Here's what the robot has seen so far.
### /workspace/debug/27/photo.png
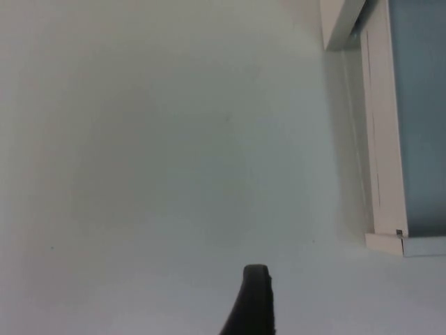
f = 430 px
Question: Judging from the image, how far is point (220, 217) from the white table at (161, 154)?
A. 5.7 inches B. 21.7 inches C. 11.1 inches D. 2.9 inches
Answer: D

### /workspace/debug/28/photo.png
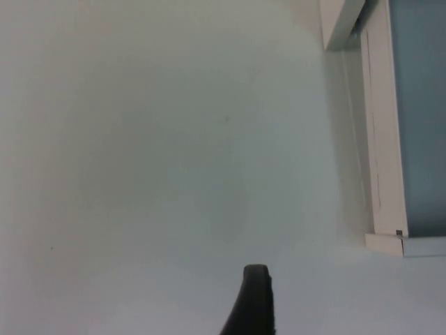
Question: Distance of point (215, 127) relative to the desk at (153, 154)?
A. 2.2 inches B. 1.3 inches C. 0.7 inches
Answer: A

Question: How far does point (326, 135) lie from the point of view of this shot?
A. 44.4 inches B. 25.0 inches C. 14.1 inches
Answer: C

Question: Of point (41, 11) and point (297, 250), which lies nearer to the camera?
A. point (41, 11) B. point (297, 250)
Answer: B

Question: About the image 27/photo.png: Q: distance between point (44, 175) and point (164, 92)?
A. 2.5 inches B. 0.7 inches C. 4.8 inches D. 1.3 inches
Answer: C

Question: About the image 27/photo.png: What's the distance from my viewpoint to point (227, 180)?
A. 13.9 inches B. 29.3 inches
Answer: A

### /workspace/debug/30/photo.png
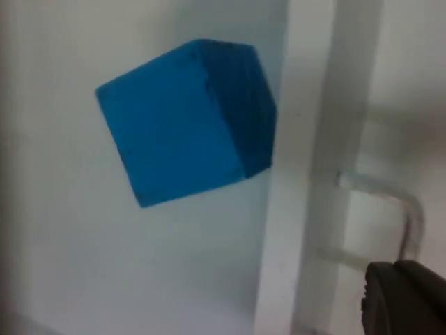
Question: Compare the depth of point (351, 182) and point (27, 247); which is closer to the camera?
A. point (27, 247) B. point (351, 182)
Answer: B

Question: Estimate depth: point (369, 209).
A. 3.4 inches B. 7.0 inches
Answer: B

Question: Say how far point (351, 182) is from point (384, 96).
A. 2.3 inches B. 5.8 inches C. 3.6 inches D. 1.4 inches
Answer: D

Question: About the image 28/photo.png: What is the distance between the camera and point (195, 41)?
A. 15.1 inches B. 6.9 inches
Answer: A

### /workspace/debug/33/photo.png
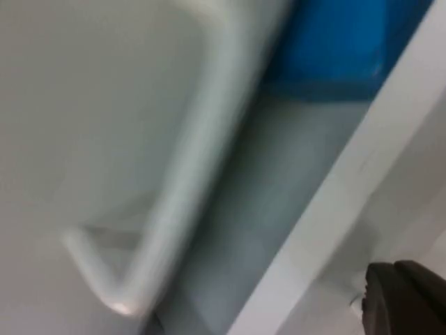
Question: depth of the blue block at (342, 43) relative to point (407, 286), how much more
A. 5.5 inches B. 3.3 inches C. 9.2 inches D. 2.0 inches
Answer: D

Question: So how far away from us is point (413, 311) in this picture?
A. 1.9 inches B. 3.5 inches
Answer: B

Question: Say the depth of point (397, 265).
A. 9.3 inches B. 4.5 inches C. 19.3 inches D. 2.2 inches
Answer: B

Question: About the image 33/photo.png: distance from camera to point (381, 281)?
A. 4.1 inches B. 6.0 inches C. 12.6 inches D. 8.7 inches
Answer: A

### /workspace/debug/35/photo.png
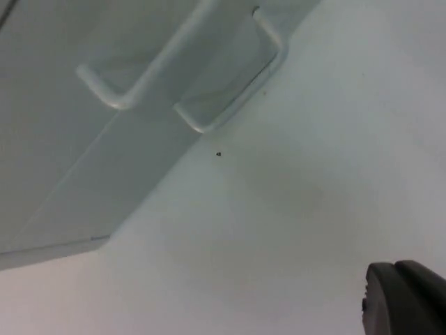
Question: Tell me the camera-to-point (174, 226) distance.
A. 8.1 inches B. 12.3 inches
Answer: B

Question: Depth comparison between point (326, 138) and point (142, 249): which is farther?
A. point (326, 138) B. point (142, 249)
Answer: B

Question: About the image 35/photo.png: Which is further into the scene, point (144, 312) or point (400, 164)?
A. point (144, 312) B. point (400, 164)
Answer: A

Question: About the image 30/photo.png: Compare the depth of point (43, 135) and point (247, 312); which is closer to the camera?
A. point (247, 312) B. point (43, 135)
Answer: A

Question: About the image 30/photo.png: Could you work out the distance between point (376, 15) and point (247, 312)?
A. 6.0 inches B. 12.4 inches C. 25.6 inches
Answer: A

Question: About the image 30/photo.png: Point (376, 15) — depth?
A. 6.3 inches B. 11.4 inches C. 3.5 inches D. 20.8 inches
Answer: A

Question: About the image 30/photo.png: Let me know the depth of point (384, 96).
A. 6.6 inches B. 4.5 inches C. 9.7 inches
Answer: A

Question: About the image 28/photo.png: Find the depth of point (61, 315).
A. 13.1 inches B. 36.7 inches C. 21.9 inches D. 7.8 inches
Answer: A

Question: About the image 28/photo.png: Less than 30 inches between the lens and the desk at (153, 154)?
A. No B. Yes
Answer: B

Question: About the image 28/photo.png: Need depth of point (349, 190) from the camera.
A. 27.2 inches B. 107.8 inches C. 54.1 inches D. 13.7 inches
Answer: D

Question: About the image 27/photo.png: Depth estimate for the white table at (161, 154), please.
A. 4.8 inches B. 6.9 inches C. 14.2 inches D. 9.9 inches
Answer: C

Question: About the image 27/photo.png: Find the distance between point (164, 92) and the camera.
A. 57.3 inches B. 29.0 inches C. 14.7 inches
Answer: C

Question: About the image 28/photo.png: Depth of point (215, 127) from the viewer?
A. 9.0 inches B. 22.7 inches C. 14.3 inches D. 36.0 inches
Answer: C

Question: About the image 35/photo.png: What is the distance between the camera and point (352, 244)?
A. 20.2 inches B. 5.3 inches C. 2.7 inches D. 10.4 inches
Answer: D

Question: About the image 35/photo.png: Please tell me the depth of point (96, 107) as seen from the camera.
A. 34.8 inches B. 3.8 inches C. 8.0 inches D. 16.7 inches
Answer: C

